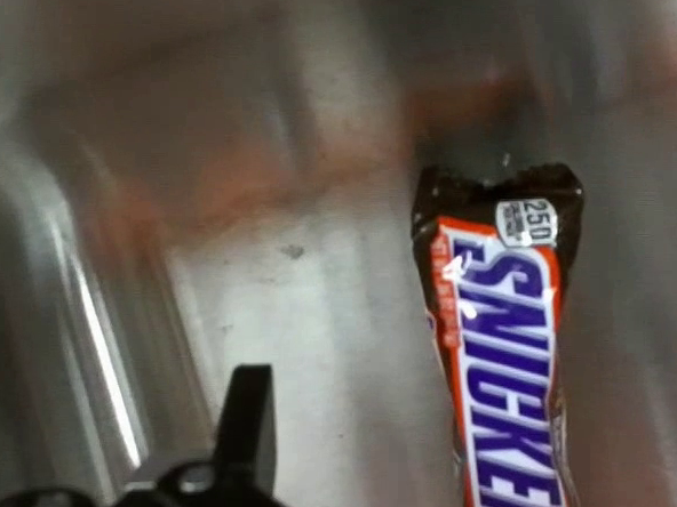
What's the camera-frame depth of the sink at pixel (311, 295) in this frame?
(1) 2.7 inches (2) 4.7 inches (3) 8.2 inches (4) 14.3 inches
(3)
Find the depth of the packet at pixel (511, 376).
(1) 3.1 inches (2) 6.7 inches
(2)
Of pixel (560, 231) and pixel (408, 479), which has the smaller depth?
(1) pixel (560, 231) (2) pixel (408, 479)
(1)
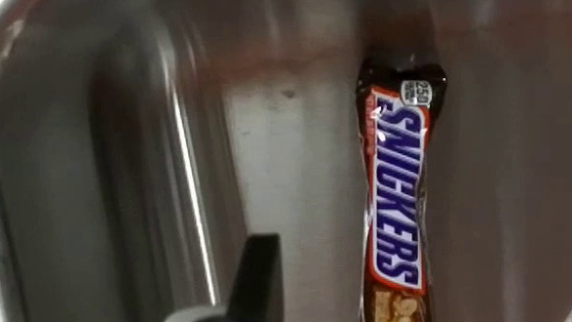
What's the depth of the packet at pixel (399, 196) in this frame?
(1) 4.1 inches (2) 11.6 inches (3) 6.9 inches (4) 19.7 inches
(2)
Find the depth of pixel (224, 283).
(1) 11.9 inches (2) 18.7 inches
(1)
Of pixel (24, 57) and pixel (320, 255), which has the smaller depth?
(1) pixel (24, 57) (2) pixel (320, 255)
(1)
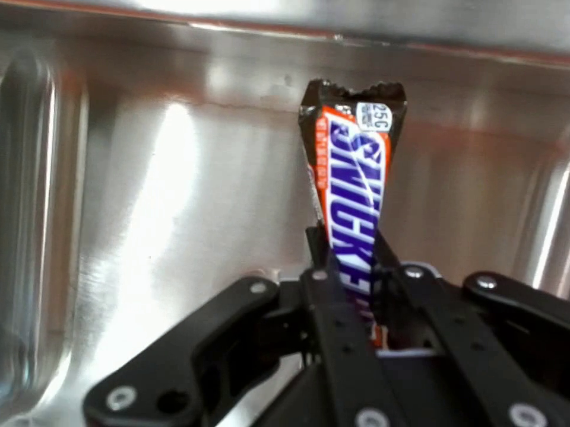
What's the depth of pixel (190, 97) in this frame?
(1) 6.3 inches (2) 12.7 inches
(2)
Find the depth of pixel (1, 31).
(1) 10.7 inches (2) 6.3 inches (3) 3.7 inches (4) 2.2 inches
(1)
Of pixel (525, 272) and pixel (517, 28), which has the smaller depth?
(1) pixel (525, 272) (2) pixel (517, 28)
(2)
